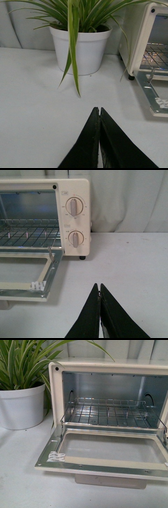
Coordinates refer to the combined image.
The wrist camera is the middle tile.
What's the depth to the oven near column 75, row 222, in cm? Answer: Looks like 31.1 cm.
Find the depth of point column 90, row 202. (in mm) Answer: Roughly 289 mm from the viewpoint.
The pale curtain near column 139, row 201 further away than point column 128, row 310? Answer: Yes
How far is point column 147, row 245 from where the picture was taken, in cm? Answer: Estimated at 46.5 cm.
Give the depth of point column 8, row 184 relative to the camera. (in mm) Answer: 275 mm, roughly.
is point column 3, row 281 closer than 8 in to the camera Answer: No
